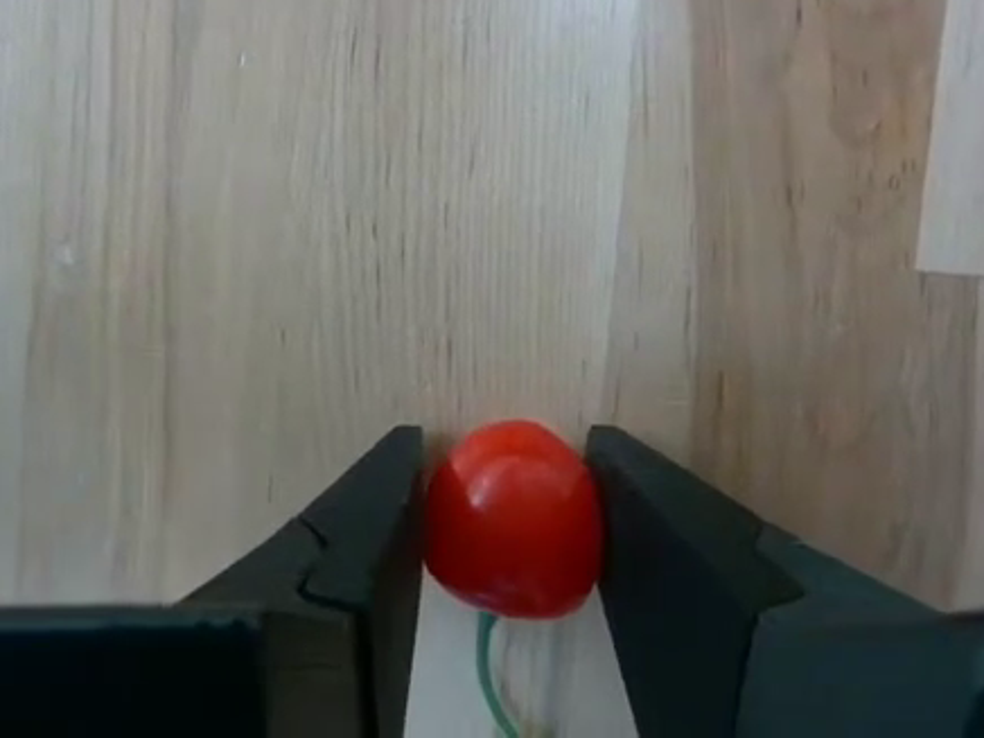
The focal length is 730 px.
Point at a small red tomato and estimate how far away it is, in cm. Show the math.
Location: (515, 515)
Endpoints: (514, 420), (514, 617)
Apparent size = 617 - 420 = 197 px
Real size ≈ 2.4 cm
Depth = focal length × real size / apparent size = 730 × 2.4 / 197 = 8.9 cm
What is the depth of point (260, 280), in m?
0.103
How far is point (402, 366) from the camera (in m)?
0.104
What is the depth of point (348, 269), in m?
0.103
